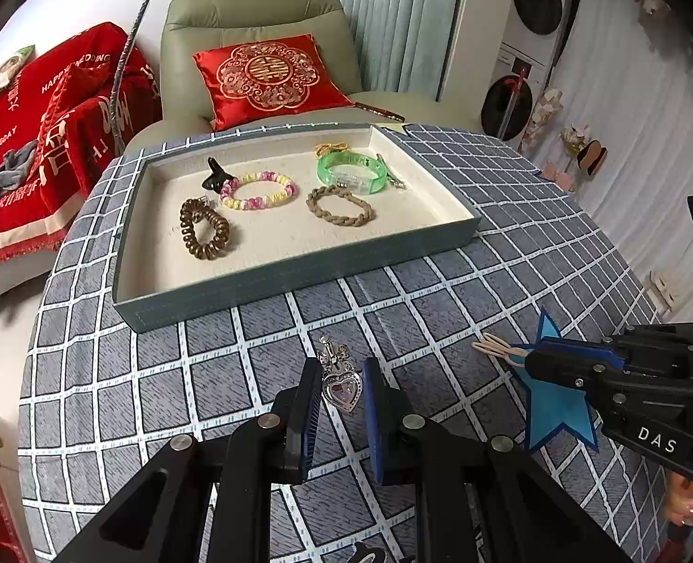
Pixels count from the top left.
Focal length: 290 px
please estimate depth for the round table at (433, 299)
Roughly 8.2 inches.

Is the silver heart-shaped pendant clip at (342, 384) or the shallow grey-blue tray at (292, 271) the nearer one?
Looks like the silver heart-shaped pendant clip.

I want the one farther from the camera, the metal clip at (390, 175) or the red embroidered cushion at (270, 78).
The red embroidered cushion is the farther one.

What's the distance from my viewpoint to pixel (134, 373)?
5.6 inches from the camera.

